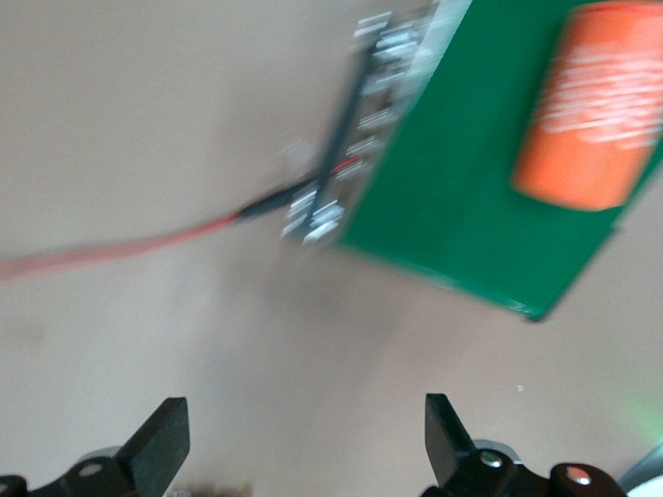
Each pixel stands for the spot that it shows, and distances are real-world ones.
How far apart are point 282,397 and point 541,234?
25.7 cm

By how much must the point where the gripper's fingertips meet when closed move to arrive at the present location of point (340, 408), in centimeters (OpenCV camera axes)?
(1.6, 8.4, 21.3)

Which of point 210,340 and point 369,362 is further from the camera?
point 369,362

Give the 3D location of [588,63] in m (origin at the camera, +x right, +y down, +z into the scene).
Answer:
(0.114, -0.085, 0.178)

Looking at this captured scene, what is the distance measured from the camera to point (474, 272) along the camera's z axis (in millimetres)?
243

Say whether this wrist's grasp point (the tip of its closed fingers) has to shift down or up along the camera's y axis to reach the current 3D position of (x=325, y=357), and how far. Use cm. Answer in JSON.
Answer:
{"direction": "down", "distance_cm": 2.9}

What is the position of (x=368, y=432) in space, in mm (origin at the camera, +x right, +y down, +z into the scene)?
(33, 177, 395)

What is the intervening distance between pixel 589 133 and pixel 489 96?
49 mm

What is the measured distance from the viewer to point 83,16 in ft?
0.736

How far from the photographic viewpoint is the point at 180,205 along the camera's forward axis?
278mm

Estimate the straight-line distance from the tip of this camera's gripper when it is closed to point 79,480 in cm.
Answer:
8.5

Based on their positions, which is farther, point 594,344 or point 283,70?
point 594,344

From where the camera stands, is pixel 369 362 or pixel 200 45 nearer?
pixel 200 45

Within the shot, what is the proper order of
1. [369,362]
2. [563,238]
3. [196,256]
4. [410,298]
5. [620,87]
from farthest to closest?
[369,362], [410,298], [196,256], [563,238], [620,87]

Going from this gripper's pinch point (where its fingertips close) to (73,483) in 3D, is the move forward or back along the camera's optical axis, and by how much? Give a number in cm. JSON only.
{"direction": "back", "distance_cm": 6.6}

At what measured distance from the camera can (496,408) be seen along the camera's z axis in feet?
1.298

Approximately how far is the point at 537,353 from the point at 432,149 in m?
0.257

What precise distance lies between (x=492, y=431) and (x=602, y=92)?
34.7 centimetres

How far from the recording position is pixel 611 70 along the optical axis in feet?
0.577

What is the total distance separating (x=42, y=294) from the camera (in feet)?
0.982

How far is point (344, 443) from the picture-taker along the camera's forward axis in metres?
0.400

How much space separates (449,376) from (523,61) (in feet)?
0.900

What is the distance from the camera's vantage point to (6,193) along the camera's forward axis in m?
0.264

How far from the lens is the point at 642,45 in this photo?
17.2 centimetres

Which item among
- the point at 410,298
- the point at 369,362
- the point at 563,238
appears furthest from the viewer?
the point at 369,362

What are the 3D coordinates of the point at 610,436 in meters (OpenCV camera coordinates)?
(0.298, 0.198, 0.430)
